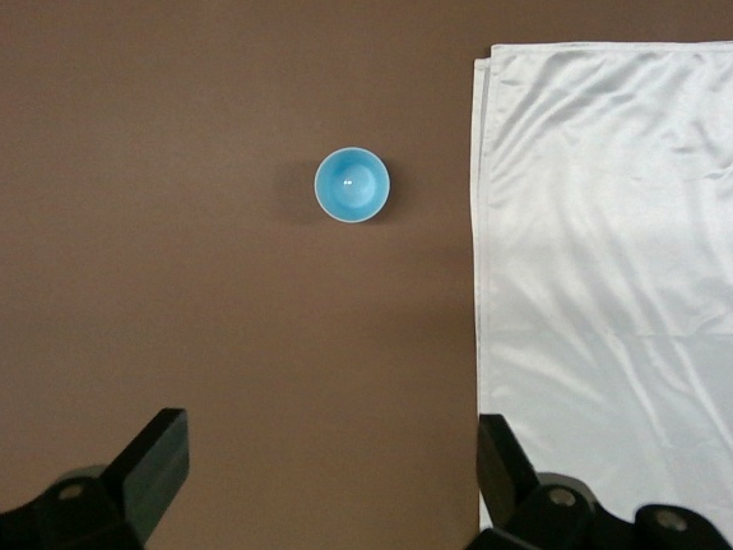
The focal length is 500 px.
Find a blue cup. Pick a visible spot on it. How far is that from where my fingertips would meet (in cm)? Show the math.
Where the fingertips would meet: pixel (333, 436), depth ≈ 16.4 cm
Blue cup: pixel (351, 179), depth ≈ 58.8 cm
Forward = object depth - fingertip depth = 58.8 - 16.4 = 42.4 cm
Right of the fingertips ≈ -0.6 cm
Down from the fingertips ≈ -14.5 cm
Straight-line distance = √(forward² + right² + down²) = √(42.4² + (-0.6)² + (-14.5)²) = 44.8 cm
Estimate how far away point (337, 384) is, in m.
0.616
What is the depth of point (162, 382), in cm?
61.8
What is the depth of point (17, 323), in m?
0.613
